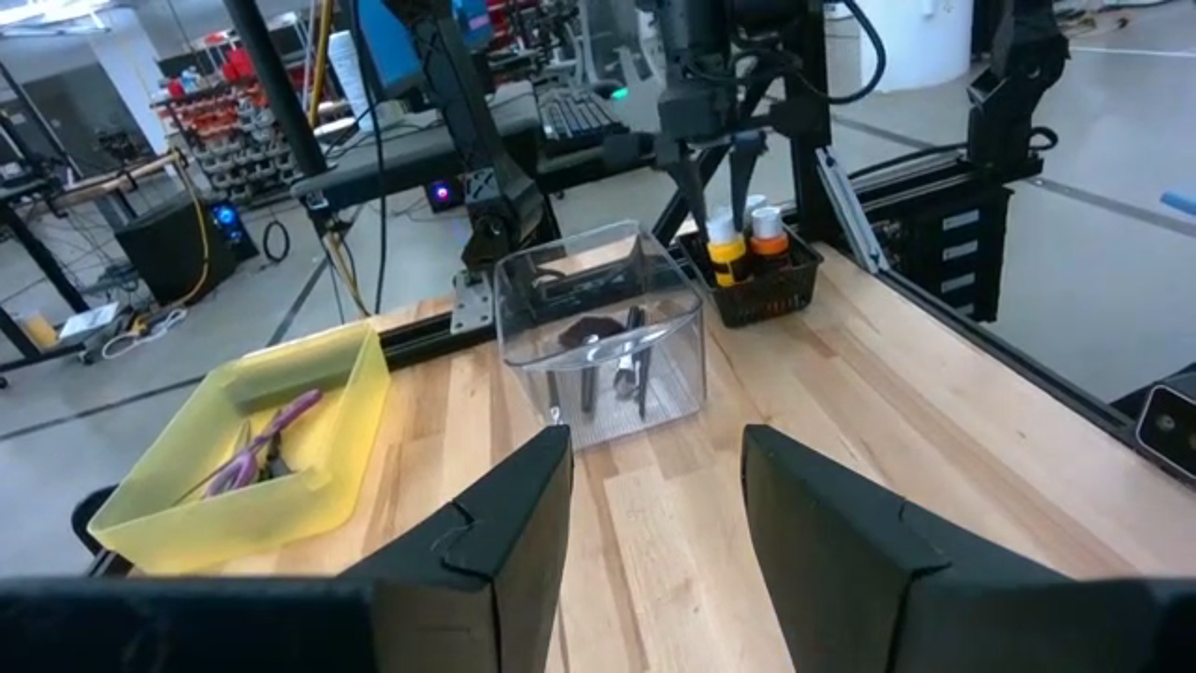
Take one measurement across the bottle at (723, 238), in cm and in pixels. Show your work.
True size ≈ 7.2 cm
Edge pixels: (715, 209), (737, 283)
Size in the image = √((737 − 715)² + (283 − 209)²) = 77 px
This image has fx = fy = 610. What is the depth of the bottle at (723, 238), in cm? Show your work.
Depth = focal length × true size / size in the image = 610 × 7.2 / 77 = 57.0 cm
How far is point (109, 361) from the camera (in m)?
3.584
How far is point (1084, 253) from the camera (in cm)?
204.7
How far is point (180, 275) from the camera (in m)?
4.109
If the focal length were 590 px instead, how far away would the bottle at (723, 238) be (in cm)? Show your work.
Depth = focal length × true size / size in the image = 590 × 7.2 / 77 = 55.2 cm
